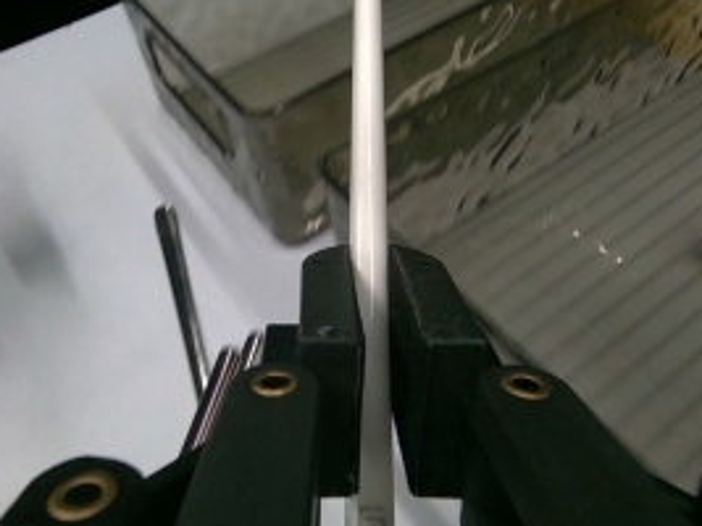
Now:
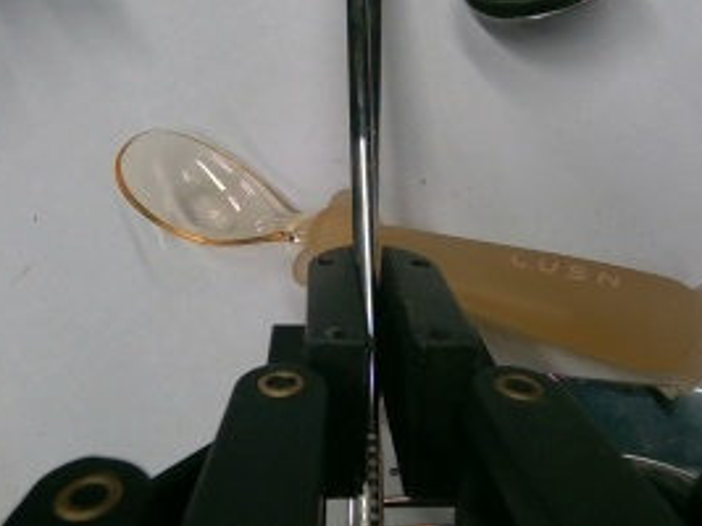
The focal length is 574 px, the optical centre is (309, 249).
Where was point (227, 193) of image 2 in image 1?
out of view
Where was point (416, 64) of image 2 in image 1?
out of view
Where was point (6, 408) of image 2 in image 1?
out of view
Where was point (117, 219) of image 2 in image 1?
out of view
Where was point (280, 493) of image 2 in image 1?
on the gripper
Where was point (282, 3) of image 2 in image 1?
out of view
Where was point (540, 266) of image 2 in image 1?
out of view
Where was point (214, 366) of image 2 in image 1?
out of view
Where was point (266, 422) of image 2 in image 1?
on the gripper
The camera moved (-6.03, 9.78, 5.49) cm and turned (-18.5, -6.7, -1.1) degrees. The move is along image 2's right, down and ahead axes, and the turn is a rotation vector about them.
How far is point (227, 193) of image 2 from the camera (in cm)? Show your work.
In image 1: out of view, so can't triangulate
Depth by eye ≈ 14.8 cm
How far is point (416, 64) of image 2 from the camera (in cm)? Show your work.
In image 1: out of view, so can't triangulate
Depth by eye ≈ 14.9 cm
